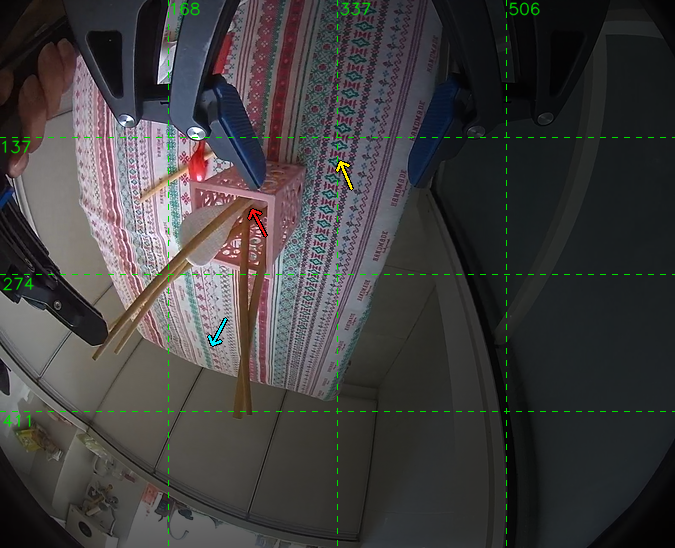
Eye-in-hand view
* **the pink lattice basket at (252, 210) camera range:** 23.6 cm
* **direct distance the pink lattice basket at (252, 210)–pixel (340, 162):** 9.9 cm
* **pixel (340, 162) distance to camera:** 25.3 cm
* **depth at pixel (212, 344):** 51.0 cm
